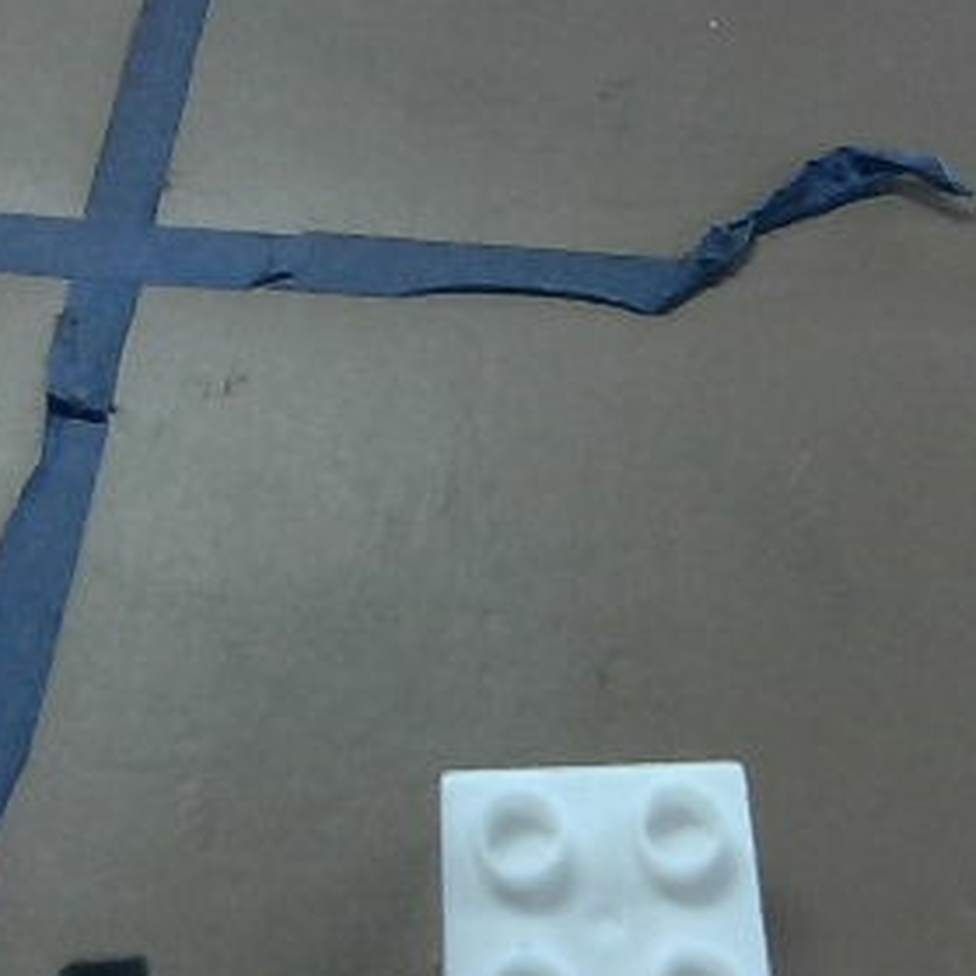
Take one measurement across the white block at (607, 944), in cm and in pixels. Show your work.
Physical size ≈ 3.1 cm
Edge pixels: (445, 950), (764, 939)
Apparent size = sqrt((764 - 445)^2 + (950 - 939)^2) = 319 px
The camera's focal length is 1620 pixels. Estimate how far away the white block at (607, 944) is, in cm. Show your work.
Depth = focal length * physical size / apparent size = 1620 * 3.1 / 319 = 15.7 cm
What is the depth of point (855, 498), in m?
0.20
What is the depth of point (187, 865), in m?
0.18
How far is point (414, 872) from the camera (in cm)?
17.9
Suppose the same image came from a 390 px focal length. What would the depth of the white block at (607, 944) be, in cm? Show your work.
Depth = focal length * physical size / apparent size = 390 * 3.1 / 319 = 3.8 cm
